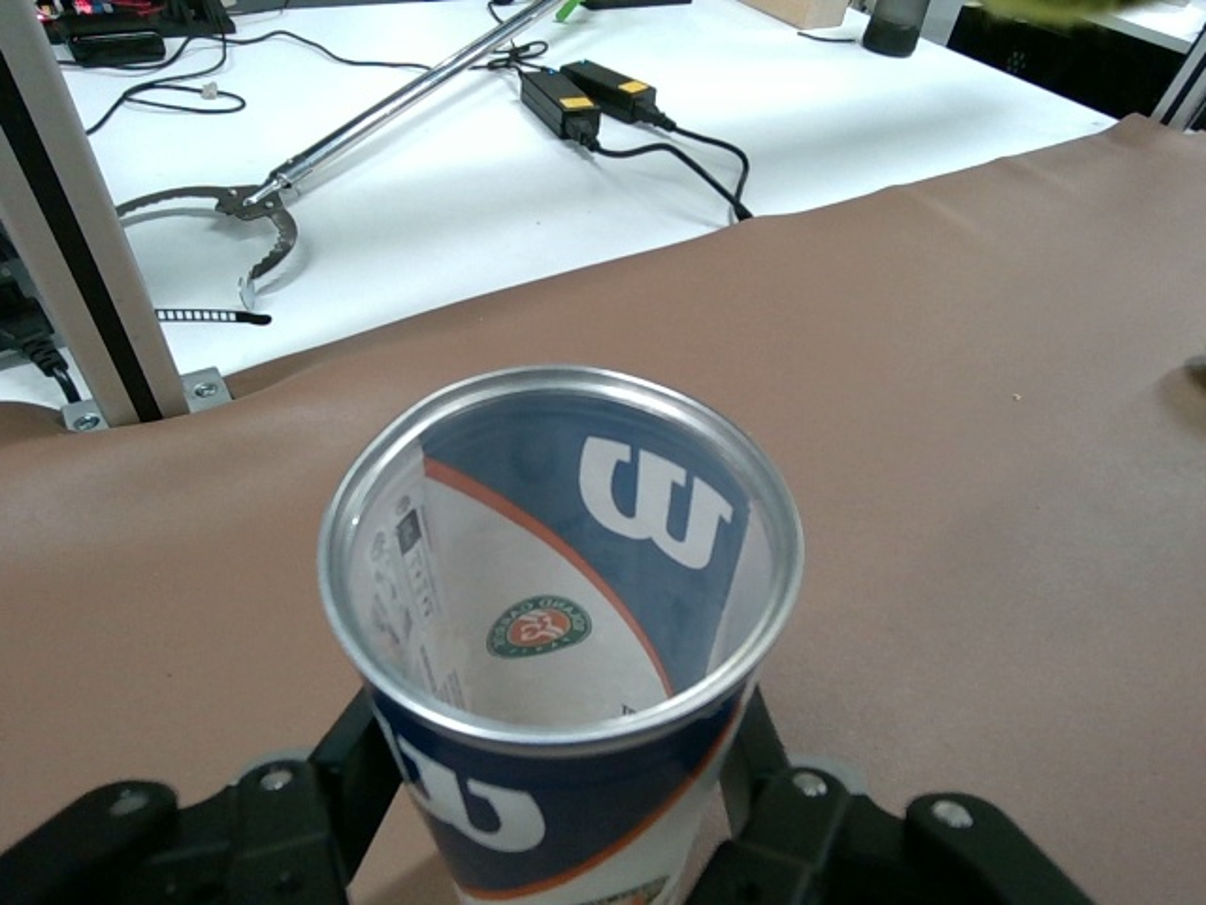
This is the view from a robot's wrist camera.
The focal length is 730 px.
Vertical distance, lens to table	29.8 cm
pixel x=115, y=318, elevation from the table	7.4 cm
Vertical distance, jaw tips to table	13.6 cm
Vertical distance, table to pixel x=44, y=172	14.4 cm
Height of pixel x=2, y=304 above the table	2.9 cm
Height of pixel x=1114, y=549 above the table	0.0 cm
